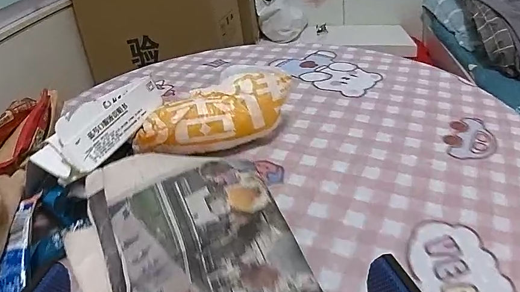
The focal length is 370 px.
Give me a length estimate for the orange bag. Tell me briefly.
It measures roughly 5.1 inches.
Please report the distance between the lens and the newspaper. Tell me briefly.
It's about 6.9 inches away.
How wide is the orange bag where the fingers would close on it? Tell me briefly.
2.1 inches, roughly.
Tell me how far it is between the orange bag at pixel (217, 122) and the newspaper at pixel (205, 260). Tell me briefly.
Straight line: 5.1 inches.
